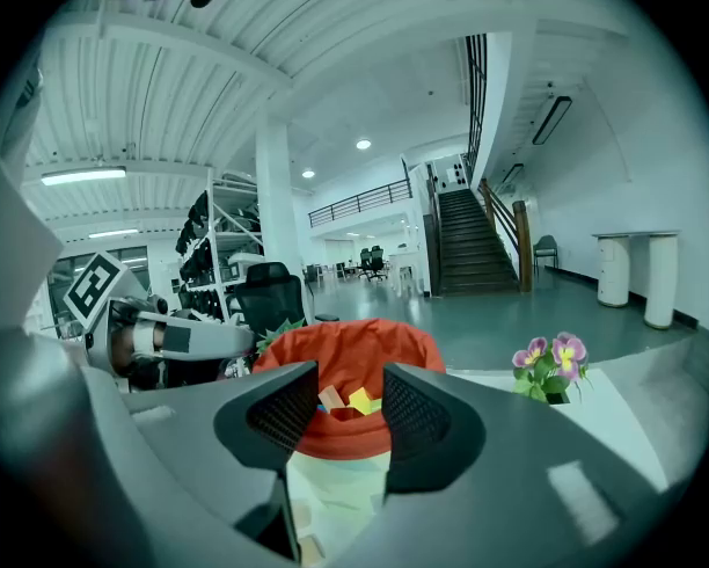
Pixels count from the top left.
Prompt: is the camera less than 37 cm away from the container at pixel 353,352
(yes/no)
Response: Yes

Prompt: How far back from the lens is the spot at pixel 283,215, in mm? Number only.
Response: 1443

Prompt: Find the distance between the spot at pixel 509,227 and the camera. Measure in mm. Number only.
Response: 2300

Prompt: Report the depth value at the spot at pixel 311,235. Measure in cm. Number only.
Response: 595.2

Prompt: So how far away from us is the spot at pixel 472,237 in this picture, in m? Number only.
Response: 3.007

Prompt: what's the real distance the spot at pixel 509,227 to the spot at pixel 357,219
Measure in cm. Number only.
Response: 428.9

